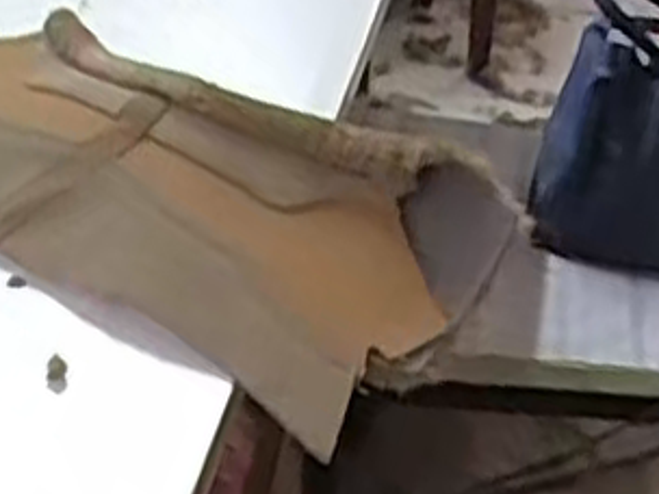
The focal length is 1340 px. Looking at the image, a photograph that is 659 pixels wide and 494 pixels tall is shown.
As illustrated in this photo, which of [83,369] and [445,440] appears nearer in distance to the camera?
[83,369]

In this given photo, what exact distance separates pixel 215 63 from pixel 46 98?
0.757ft

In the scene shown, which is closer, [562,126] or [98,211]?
[98,211]

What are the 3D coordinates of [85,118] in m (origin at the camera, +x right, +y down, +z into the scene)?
(-0.111, -0.059, 0.628)

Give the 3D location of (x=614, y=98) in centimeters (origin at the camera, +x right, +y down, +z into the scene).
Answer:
(23.4, -12.2, 108.2)

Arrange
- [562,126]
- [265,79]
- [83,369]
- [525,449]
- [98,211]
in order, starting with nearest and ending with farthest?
[83,369] < [98,211] < [265,79] < [562,126] < [525,449]

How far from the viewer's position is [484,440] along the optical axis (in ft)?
4.397

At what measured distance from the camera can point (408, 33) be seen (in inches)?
92.03

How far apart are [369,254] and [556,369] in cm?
46.4

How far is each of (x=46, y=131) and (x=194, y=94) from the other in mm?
74

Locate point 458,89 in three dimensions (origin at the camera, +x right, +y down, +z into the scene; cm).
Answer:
(21.7, -26.5, 224.6)

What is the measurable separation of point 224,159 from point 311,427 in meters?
0.136

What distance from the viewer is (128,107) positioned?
0.620 meters

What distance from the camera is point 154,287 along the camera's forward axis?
542 mm

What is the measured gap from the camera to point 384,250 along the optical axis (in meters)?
0.560

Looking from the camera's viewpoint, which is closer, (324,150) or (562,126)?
(324,150)

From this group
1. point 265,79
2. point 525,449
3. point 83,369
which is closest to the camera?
point 83,369

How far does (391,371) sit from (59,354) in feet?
0.417

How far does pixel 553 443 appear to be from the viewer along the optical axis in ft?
4.364

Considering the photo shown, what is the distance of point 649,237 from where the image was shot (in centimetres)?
109.7

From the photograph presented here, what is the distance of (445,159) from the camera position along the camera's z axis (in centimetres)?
56.5

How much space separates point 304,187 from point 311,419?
0.377 ft

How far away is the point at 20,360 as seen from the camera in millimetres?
524
